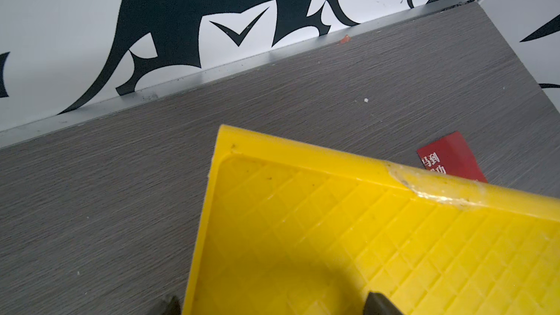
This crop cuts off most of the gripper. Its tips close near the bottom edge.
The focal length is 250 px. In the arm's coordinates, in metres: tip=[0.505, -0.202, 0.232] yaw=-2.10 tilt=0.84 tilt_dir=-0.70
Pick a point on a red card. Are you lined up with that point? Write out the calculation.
Red card: at (446, 156)
Spot straight below the gripper: (268, 309)
Error right in the picture ≈ 0.334 m
Error up in the picture ≈ 0.169 m
Picture right, in the arm's axes = (cos(yaw), sin(yaw)) = (cos(-2.10), sin(-2.10)) = (-0.505, -0.863)
Picture up, in the arm's axes = (-sin(yaw), cos(yaw)) = (0.863, -0.505)
Move = error right · picture right + error up · picture up = 0.334 · (-0.505, -0.863) + 0.169 · (0.863, -0.505) = (-0.023, -0.374) m
Goal = tip + move = (0.505, -0.202) + (-0.023, -0.374) = (0.482, -0.576) m
Distance to move = √((-0.023)² + (-0.374)²) = 0.375 m
Lined up (within 0.02 m)? 0.375 ≥ 0.02, so no
